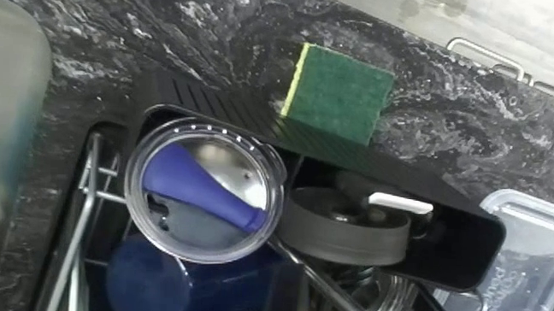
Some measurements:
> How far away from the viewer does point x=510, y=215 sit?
Point x=510, y=215 sits about 624 millimeters away.
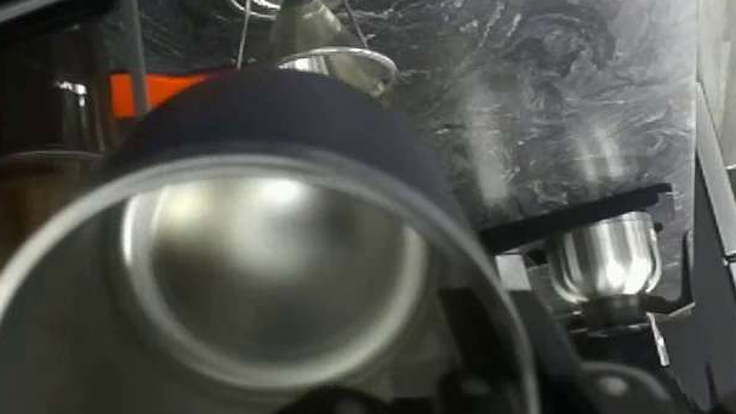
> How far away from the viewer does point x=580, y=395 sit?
Point x=580, y=395 sits about 128 millimeters away.
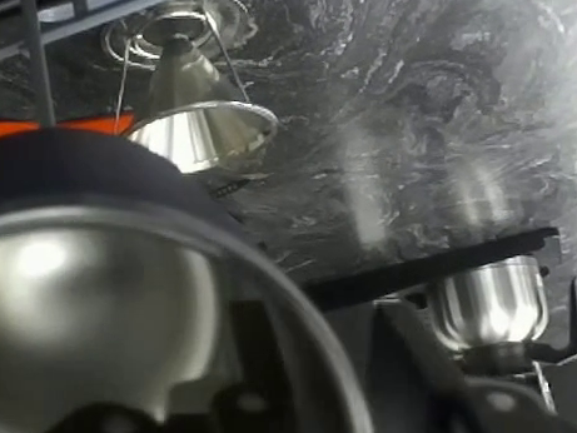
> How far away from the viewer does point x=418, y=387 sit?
Point x=418, y=387 sits about 148 millimeters away.
